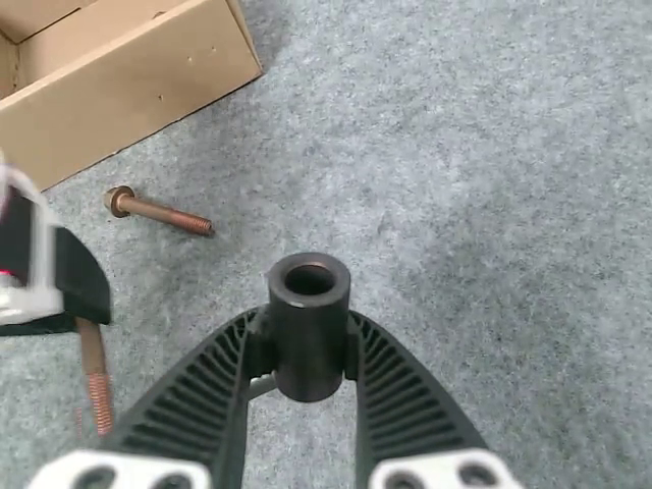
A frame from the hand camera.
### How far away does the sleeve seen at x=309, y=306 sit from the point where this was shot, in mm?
97

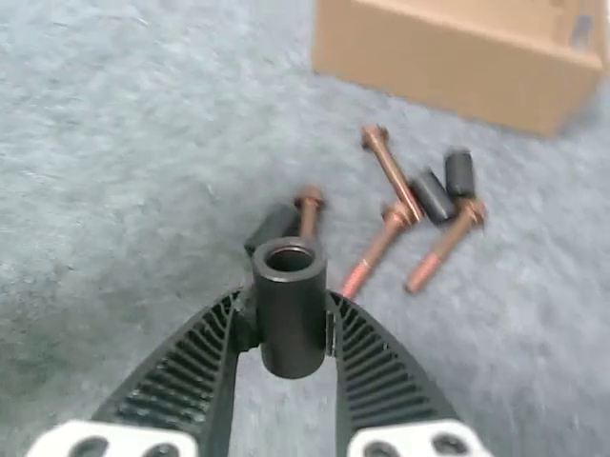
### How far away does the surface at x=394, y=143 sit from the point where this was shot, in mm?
308

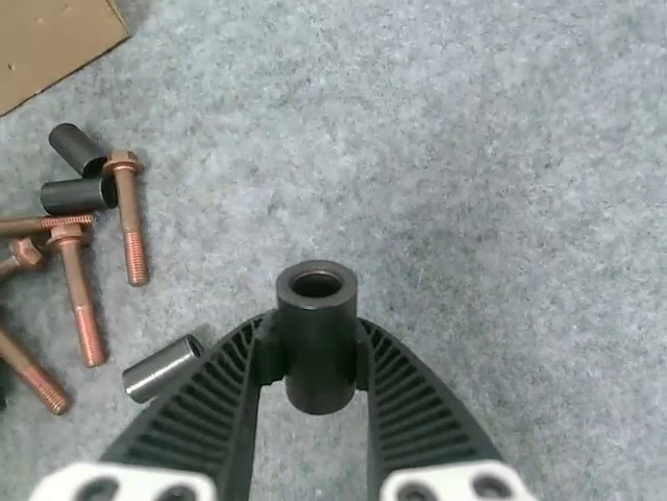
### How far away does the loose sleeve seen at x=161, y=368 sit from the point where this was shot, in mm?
214

